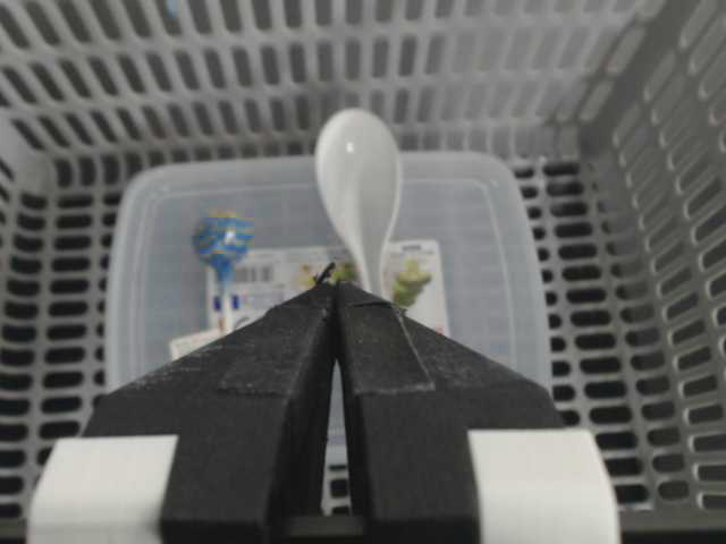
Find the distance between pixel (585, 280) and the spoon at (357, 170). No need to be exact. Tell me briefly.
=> A straight line from pixel (585, 280) to the spoon at (357, 170) would be 17 centimetres long.
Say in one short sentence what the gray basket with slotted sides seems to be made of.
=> It seems to be made of plastic.
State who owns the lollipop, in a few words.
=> Can't tell from the photo
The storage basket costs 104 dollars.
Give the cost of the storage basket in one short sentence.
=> The storage basket costs 104 dollars.
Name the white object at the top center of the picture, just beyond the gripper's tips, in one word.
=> Spoon
